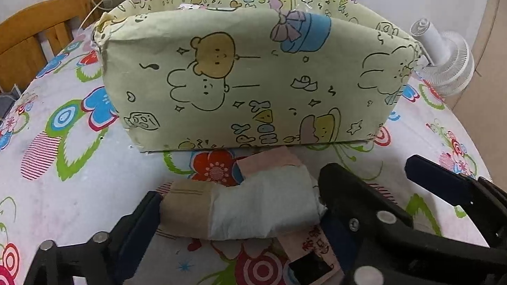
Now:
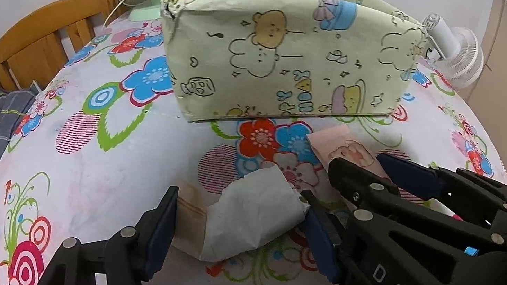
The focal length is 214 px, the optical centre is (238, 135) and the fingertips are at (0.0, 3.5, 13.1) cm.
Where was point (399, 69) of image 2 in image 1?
[383, 93]
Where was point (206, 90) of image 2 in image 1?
[150, 125]
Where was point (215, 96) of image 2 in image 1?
[161, 131]
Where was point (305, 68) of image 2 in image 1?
[263, 98]
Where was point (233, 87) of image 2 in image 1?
[179, 122]
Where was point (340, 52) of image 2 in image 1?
[309, 78]
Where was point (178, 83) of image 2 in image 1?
[121, 116]
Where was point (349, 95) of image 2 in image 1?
[321, 125]
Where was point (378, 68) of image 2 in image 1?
[357, 93]
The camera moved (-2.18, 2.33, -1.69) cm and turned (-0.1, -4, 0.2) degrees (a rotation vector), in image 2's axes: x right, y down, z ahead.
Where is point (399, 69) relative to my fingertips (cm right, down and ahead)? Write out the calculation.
In image 1: (383, 93)
Lens distortion: too large to triangulate
Depth by eye ≈ 12.7 cm
Right of the camera ≈ 12.7 cm
Down from the camera ≈ -5.2 cm
From the fingertips = (right, down, depth) − fingertips = (12.7, -5.2, 12.7) − (0.0, 3.5, 13.1) = (12.7, -8.7, -0.4) cm
Is that point where the fingertips would close? no
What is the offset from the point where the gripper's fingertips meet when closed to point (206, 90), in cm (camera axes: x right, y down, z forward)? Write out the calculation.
In image 1: (150, 125)
Lens distortion: too large to triangulate
Depth by eye ≈ 13.7 cm
Right of the camera = (x − centre x) × depth / focal length = (206 − 238) × 13.7 / 214 = -2.0 cm
Down from the camera = (y − centre y) × depth / focal length = (90 − 135) × 13.7 / 214 = -2.9 cm
From the fingertips = (right, down, depth) − fingertips = (-2.0, -2.9, 13.7) − (0.0, 3.5, 13.1) = (-2.0, -6.4, 0.6) cm
Is that point where the fingertips would close? no
